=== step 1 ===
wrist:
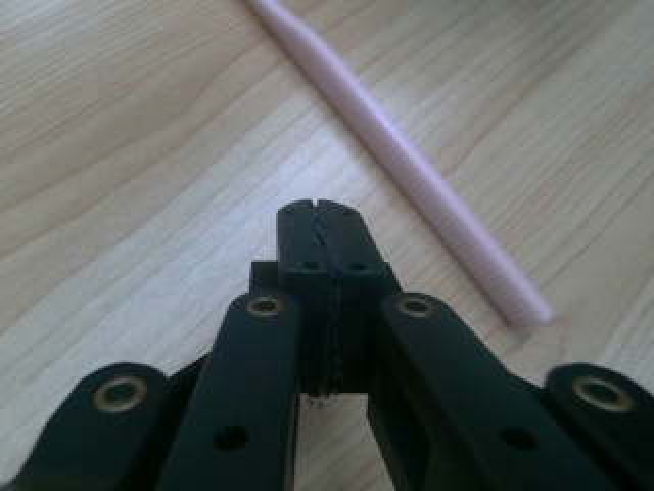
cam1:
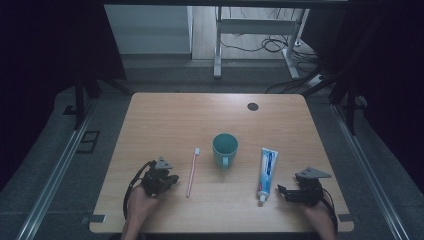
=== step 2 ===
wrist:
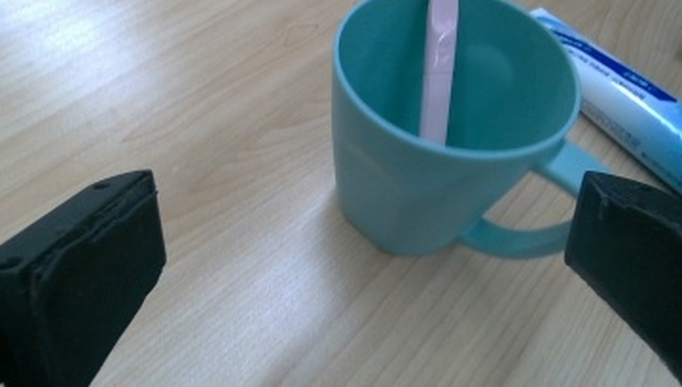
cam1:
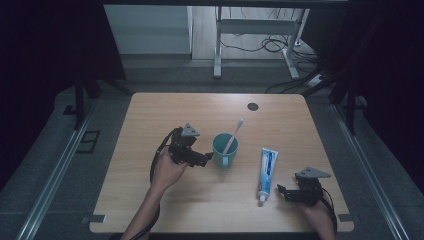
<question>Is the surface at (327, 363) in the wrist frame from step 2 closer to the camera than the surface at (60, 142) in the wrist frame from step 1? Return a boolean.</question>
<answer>False</answer>
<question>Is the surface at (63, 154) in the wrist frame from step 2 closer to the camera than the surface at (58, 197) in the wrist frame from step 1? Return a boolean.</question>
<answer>False</answer>
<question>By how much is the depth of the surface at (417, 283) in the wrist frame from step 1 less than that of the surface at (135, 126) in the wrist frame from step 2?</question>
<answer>109 mm.</answer>
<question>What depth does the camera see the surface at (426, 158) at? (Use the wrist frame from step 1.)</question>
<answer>147 mm.</answer>
